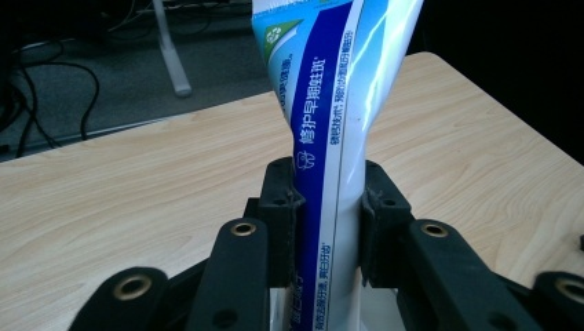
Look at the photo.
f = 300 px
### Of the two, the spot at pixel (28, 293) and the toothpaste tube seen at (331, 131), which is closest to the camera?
the toothpaste tube seen at (331, 131)

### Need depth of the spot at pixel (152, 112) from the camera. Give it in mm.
about 1236 millimetres

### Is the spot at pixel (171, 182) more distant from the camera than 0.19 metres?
yep

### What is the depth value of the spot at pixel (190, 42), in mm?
about 1554 millimetres

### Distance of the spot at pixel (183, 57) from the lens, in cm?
about 147.0 centimetres

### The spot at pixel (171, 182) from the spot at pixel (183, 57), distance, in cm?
about 132.1 centimetres

